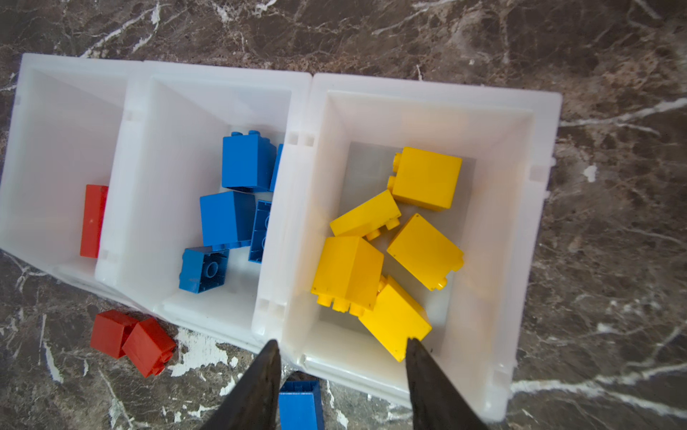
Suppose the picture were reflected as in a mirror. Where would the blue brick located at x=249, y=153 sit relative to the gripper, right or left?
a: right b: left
a

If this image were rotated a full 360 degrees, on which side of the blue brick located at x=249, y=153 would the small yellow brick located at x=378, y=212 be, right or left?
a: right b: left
a

